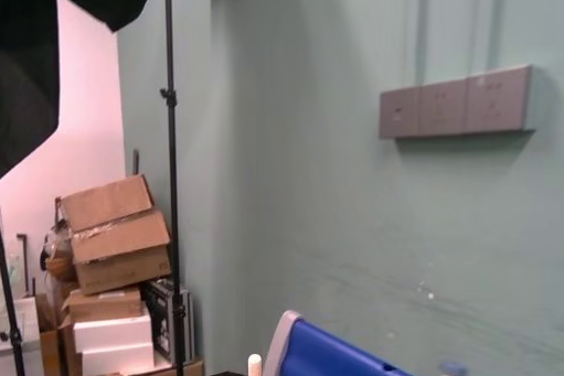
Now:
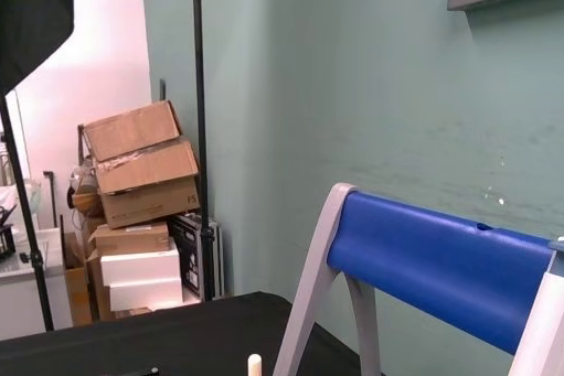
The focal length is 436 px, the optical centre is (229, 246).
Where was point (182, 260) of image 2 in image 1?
[154, 325]
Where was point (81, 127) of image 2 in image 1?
[58, 199]
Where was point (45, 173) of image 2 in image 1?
[19, 236]
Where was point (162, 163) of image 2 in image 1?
[136, 233]
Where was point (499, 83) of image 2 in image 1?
[423, 199]
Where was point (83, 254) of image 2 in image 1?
[54, 317]
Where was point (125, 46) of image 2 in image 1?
[100, 117]
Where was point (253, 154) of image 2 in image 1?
[221, 230]
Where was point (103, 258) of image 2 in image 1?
[76, 325]
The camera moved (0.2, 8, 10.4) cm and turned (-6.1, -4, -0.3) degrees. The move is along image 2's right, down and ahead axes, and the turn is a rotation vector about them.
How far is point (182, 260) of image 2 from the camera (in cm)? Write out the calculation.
Match in image 1: (154, 325)
Lens distortion: small
Corrected for the turn = (154, 325) rotated by (6.1, 4, 0.3) degrees = (186, 277)
Disparity in y = 277 − 260 = 17 px
Pixels from centre = 277 − 246 = 31 px
Depth = (focal length × move down − pixels from centre × move ahead) ÷ disparity = (436 × 8 − 31 × 10.4) ÷ 17 = (3488 − 322.4) ÷ 17 = 3165.6 ÷ 17 = 186.2 cm
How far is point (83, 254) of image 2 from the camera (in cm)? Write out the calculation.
Match in image 1: (54, 317)
Lens distortion: small
Corrected for the turn = (54, 317) rotated by (6.1, 4, 0.3) degrees = (90, 268)
Disparity in y = 268 − 254 = 14 px
Pixels from centre = 268 − 246 = 22 px
Depth = (focal length × move down − pixels from centre × move ahead) ÷ disparity = (436 × 8 − 22 × 10.4) ÷ 14 = (3488 − 228.8) ÷ 14 = 3259.2 ÷ 14 = 232.8 cm
